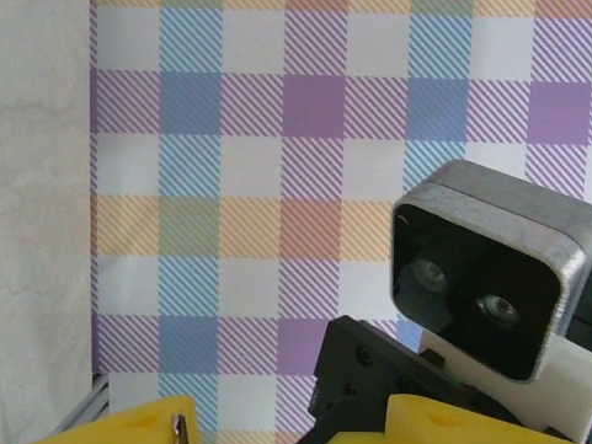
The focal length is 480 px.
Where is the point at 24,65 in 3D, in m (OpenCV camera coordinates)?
(-0.262, -0.151, 0.461)

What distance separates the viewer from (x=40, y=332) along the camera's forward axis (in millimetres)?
496

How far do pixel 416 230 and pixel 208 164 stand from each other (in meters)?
0.61

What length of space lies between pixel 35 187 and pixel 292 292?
369 millimetres

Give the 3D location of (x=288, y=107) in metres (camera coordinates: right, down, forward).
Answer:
(-0.011, -0.163, 0.693)

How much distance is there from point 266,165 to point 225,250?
0.446 ft

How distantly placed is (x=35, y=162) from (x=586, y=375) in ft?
1.66

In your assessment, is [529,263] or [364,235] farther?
[364,235]

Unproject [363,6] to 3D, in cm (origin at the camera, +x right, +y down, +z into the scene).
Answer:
(9.5, -30.3, 68.8)

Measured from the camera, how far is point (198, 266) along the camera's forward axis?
70.2 centimetres

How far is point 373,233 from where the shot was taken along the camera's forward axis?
706mm

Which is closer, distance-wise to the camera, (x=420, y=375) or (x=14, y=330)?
(x=420, y=375)

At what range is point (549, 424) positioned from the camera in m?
0.13

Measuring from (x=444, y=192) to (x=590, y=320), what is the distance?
0.137 ft

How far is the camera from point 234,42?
68.7 cm

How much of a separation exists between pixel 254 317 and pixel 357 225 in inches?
8.00

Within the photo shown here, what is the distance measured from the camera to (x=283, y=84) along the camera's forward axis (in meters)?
0.69

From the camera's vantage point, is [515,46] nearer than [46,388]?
No

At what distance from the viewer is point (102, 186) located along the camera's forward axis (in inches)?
27.21

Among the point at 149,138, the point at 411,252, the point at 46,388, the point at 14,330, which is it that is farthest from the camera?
the point at 149,138

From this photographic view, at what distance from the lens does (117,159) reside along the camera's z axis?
0.69 meters

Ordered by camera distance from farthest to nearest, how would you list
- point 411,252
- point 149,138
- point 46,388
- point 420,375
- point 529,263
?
1. point 149,138
2. point 46,388
3. point 420,375
4. point 411,252
5. point 529,263

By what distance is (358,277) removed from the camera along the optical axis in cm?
71.0
